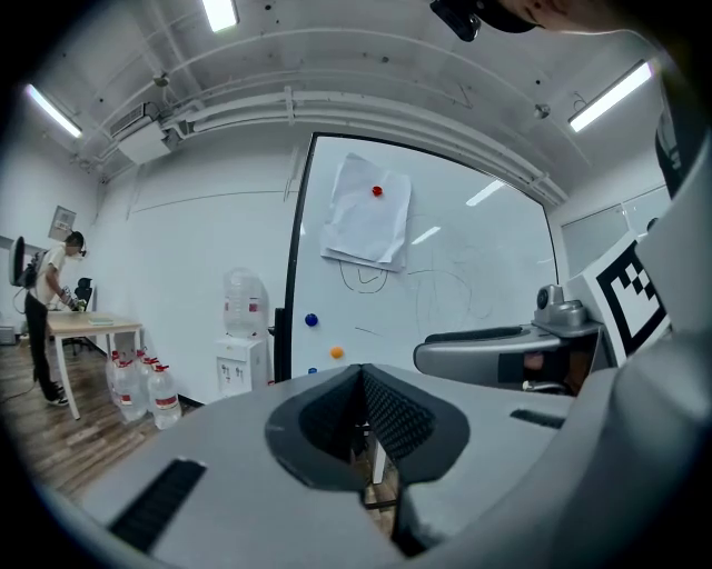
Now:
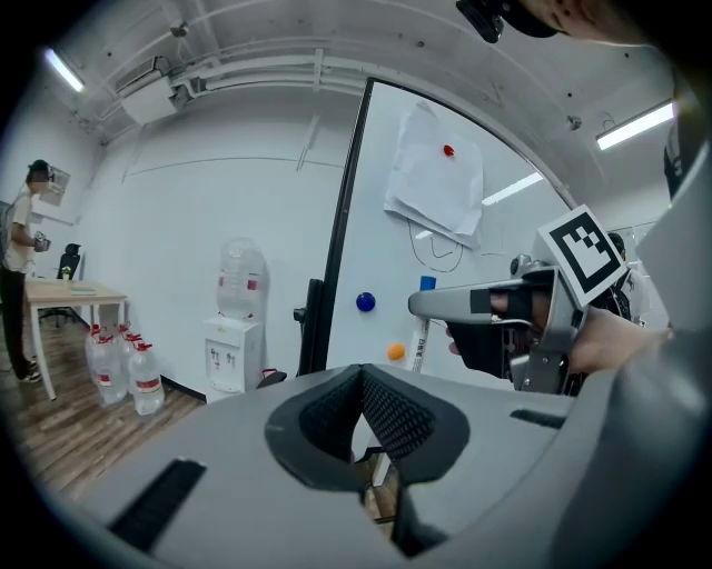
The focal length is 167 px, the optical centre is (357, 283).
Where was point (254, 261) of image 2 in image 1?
[253, 287]
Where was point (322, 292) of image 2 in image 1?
[283, 317]
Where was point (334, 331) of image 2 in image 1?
[294, 340]
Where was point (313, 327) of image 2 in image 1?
[279, 342]
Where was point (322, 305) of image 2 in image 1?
[284, 326]
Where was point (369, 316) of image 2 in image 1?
[315, 329]
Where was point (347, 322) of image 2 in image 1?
[301, 335]
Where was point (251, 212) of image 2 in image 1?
[247, 243]
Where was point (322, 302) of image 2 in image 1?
[284, 324]
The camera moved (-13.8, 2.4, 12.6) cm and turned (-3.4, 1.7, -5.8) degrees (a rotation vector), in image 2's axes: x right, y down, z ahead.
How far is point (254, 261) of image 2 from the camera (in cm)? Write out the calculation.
Same point in image 1: (253, 287)
Lens distortion: too large to triangulate
Depth ≈ 94.4 cm
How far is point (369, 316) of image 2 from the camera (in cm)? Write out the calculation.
Same point in image 1: (315, 329)
Lens distortion: small
Corrected for the turn = (315, 329) rotated by (3.4, -1.7, 5.8) degrees = (306, 314)
Disparity in x = 306 - 369 = -63 px
Pixels from centre = 306 - 357 = -51 px
Depth = (focal length · move right - pixels from centre · move ahead) / disparity = (167 · (-13.8) - (-51) · 12.6) / (-63) = (-2304.6 - (-642.6)) / (-63) = -1662 / (-63) = 26.4 cm
